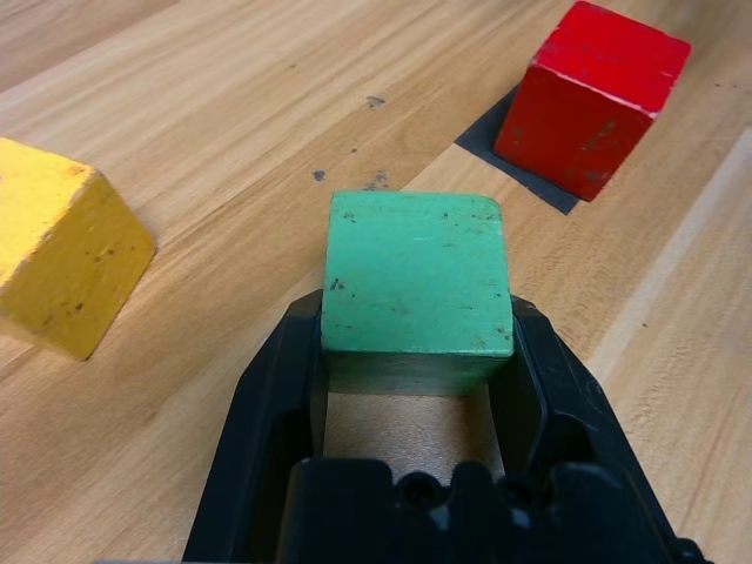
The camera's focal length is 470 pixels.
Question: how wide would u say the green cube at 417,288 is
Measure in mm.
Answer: 38 millimetres

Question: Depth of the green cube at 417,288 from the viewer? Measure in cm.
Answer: 9 centimetres

